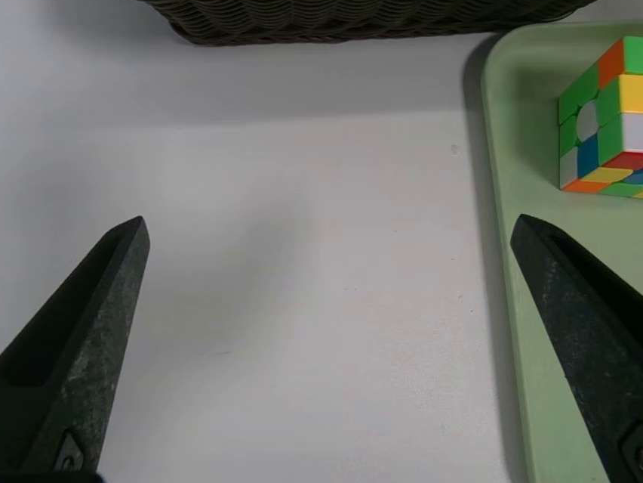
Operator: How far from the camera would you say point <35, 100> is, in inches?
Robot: Point <35, 100> sits about 10.9 inches away.
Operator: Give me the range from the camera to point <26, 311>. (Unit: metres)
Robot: The camera is 0.251 metres from point <26, 311>.
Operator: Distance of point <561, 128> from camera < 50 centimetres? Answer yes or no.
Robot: Yes
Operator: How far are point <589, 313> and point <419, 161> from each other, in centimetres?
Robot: 19.1 centimetres
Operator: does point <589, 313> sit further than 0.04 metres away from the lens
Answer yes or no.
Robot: Yes
